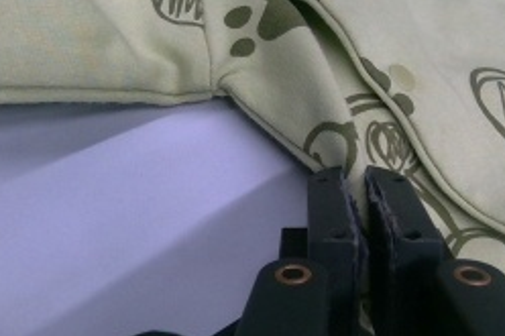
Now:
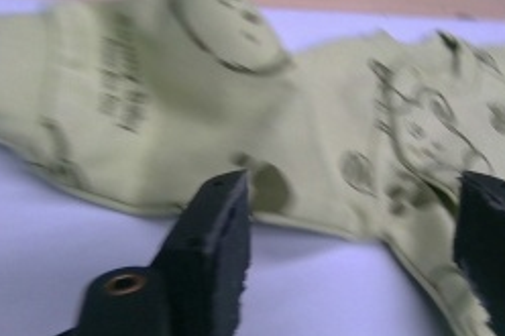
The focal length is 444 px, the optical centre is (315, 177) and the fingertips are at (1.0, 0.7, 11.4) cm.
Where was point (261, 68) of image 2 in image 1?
out of view
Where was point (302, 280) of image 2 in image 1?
[91, 182]
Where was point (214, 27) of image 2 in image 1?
out of view
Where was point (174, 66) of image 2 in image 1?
out of view
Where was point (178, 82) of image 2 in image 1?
out of view
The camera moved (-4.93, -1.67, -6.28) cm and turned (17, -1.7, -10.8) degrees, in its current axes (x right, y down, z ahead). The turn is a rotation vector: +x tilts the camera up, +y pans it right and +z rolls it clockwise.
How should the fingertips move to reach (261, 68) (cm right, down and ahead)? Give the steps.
Same point in image 1: out of view, so can't triangulate
Depth by eye ~ 16.5 cm
Right of the camera = (x - centre x) * depth / focal length = (261 - 315) * 16.5 / 444 = -2.0 cm
Down from the camera = (y - centre y) * depth / focal length = (68 - 177) * 16.5 / 444 = -4.1 cm
Offset = (right, down, depth) - fingertips = (-2.0, -4.1, 16.5) - (1.0, 0.7, 11.4) = (-3.0, -4.8, 5.1) cm
Between the fingers? no
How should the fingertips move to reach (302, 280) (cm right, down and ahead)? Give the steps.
Same point in image 1: (91, 182)
Lens distortion: small
Without the rotation = (91, 182) rotated by (-17, 1.7, 10.8) degrees = (91, 273)
Disparity in x = 91 - 302 = -211 px
Pixels from centre = 91 - 315 = -224 px
Depth = (focal length * move right - pixels from centre * move ahead) / disparity = (444 * (-4.93) - (-224) * (-6.28)) / (-211) = (-2188.92 - 1406.72) / (-211) = -3595.64 / (-211) = 17.0 cm
Right of the camera = (x - centre x) * depth / focal length = (302 - 315) * 17.0 / 444 = -0.5 cm
Down from the camera = (y - centre y) * depth / focal length = (280 - 177) * 17.0 / 444 = 3.9 cm
Offset = (right, down, depth) - fingertips = (-0.5, 3.9, 17.0) - (1.0, 0.7, 11.4) = (-1.5, 3.2, 5.6) cm
Between the fingers? no
